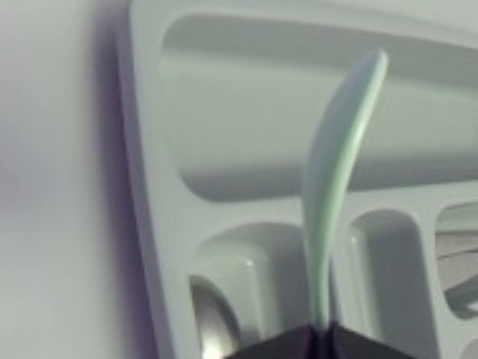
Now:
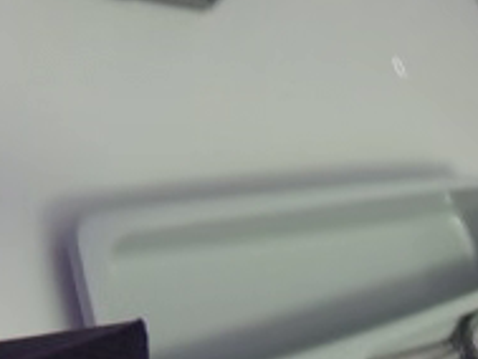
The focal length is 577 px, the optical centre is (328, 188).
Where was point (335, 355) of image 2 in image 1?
[403, 202]
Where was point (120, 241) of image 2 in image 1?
[177, 26]
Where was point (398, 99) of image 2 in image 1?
out of view
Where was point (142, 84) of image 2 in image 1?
out of view
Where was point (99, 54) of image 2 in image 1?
out of view
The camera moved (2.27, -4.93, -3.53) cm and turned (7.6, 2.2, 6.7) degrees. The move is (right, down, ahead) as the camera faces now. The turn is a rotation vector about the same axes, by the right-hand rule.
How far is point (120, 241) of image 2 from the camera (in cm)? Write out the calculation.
In image 1: (177, 26)
Lens distortion: too large to triangulate
Estimated depth ≈ 24.1 cm
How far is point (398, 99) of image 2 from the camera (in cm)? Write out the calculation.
In image 1: out of view, so can't triangulate
Estimated depth ≈ 49.9 cm
